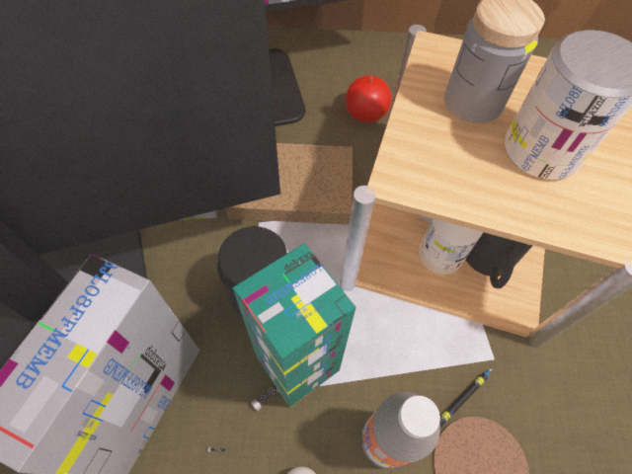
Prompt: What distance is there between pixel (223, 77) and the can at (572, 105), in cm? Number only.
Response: 27.4

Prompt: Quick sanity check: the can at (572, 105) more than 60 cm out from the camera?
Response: no

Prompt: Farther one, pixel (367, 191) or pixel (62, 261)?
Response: pixel (62, 261)

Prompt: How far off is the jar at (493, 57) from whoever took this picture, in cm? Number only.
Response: 39.7

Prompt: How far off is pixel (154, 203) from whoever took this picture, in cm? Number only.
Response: 48.5

